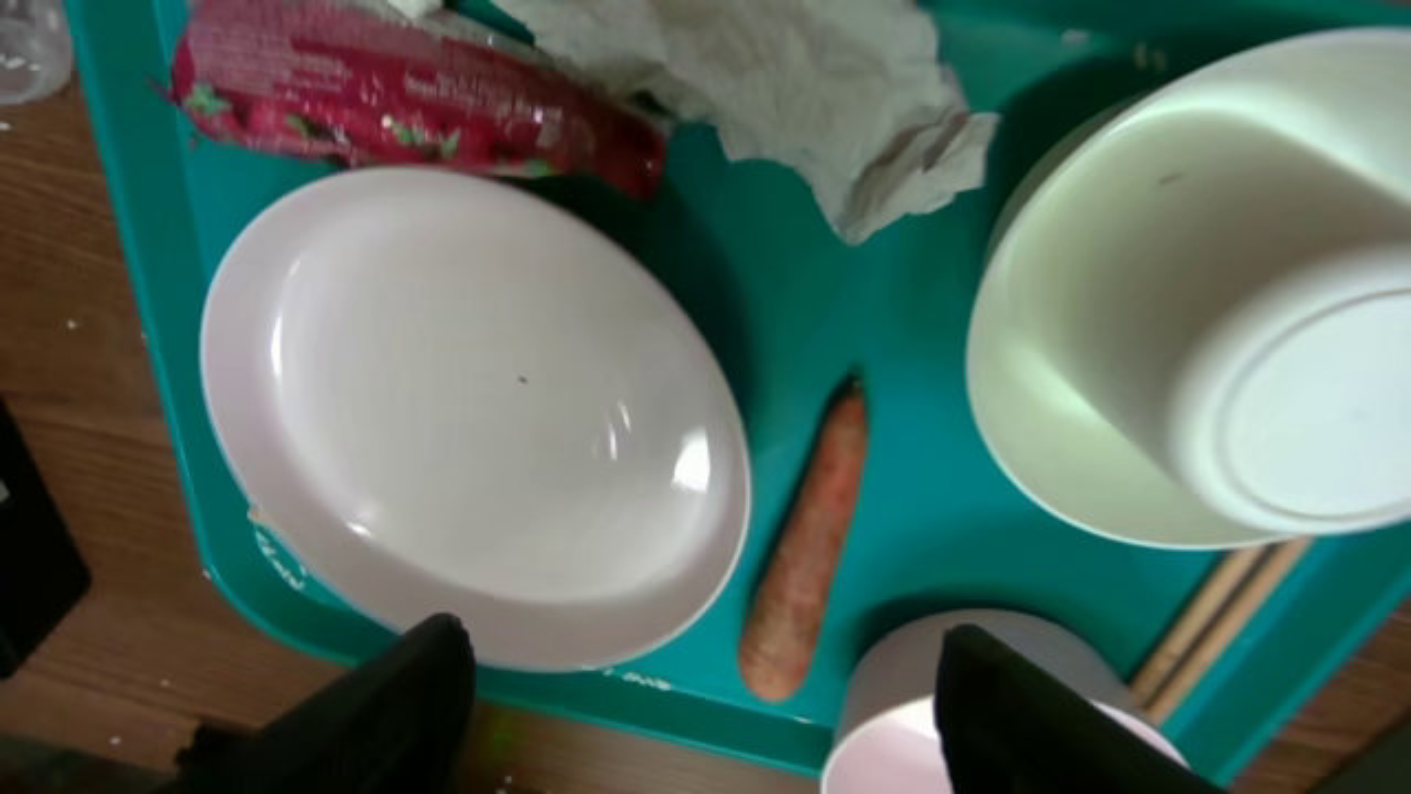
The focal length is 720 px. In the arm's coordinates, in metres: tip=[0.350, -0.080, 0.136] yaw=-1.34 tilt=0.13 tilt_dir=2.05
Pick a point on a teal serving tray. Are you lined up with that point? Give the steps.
Teal serving tray: pixel (810, 307)
Spot straight below the gripper: (765, 296)
Offset right in the picture ≈ 0.014 m
Offset up in the picture ≈ -0.002 m
Picture right, in the arm's axes = (cos(yaw), sin(yaw)) = (cos(-1.34), sin(-1.34)) = (0.229, -0.973)
Picture up, in the arm's axes = (-sin(yaw), cos(yaw)) = (0.973, 0.229)
Move = offset right × picture right + offset up × picture up = 0.014 × (0.229, -0.973) + (-0.002) × (0.973, 0.229) = (0.001, -0.014) m
New position = tip + move = (0.350, -0.080) + (0.001, -0.014) = (0.351, -0.094) m
Distance to move = √(0.001² + (-0.014)²) = 0.014 m
Lined up (within 0.02 m)? 0.014 < 0.02, so yes
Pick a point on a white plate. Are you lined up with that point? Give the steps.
White plate: pixel (472, 404)
Spot straight below the gripper: (765, 296)
Offset right in the picture ≈ -0.097 m
Offset up in the picture ≈ -0.043 m
Picture right, in the arm's axes = (cos(yaw), sin(yaw)) = (cos(-1.34), sin(-1.34)) = (0.229, -0.973)
Picture up, in the arm's axes = (-sin(yaw), cos(yaw)) = (0.973, 0.229)
Move = offset right × picture right + offset up × picture up = -0.097 × (0.229, -0.973) + (-0.043) × (0.973, 0.229) = (-0.064, 0.085) m
New position = tip + move = (0.350, -0.080) + (-0.064, 0.085) = (0.286, 0.005) m
Distance to move = √((-0.064)² + 0.085²) = 0.106 m
Lined up (within 0.02 m)? 0.106 ≥ 0.02, so no
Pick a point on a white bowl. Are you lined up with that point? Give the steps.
White bowl: pixel (885, 759)
Spot straight below the gripper: (765, 296)
Offset right in the picture ≈ 0.058 m
Offset up in the picture ≈ -0.187 m
Picture right, in the arm's axes = (cos(yaw), sin(yaw)) = (cos(-1.34), sin(-1.34)) = (0.229, -0.973)
Picture up, in the arm's axes = (-sin(yaw), cos(yaw)) = (0.973, 0.229)
Move = offset right × picture right + offset up × picture up = 0.058 × (0.229, -0.973) + (-0.187) × (0.973, 0.229) = (-0.169, -0.099) m
New position = tip + move = (0.350, -0.080) + (-0.169, -0.099) = (0.181, -0.179) m
Distance to move = √((-0.169)² + (-0.099)²) = 0.196 m
Lined up (within 0.02 m)? 0.196 ≥ 0.02, so no
